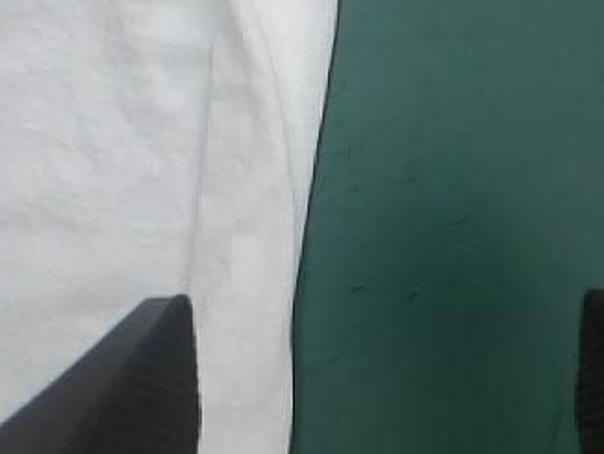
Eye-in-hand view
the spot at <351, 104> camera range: 32 cm
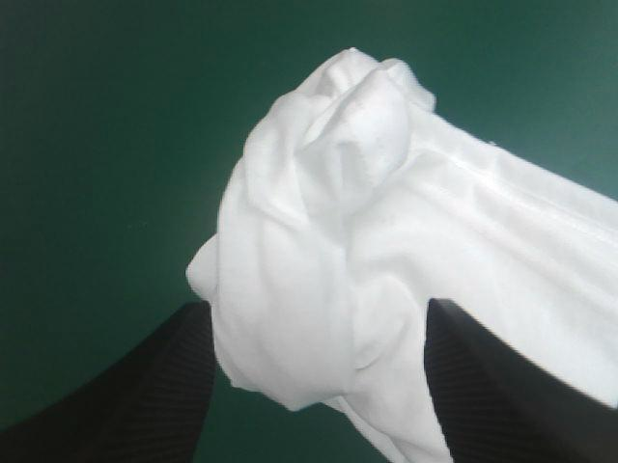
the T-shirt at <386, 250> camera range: 22 cm
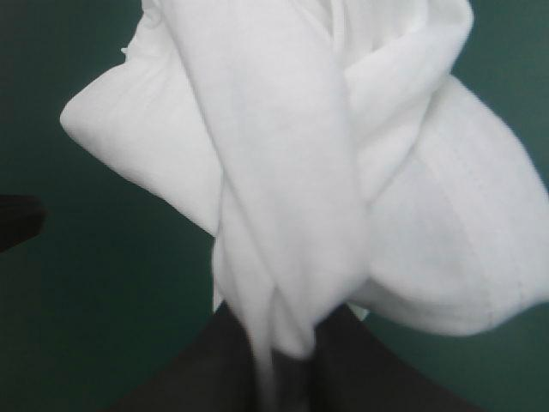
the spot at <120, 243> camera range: 35 cm
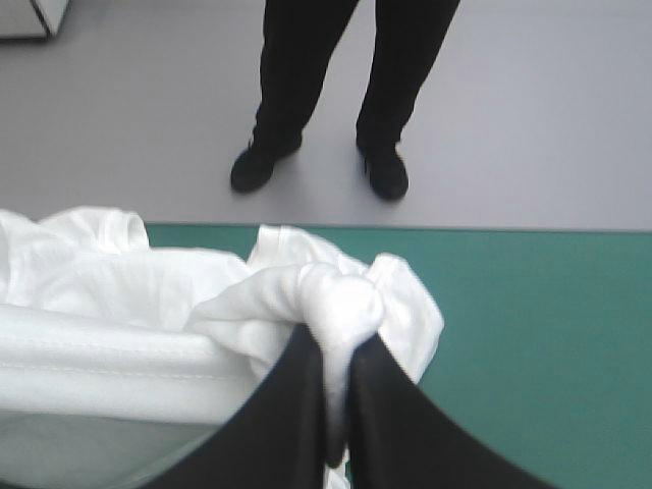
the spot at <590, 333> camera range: 41 cm
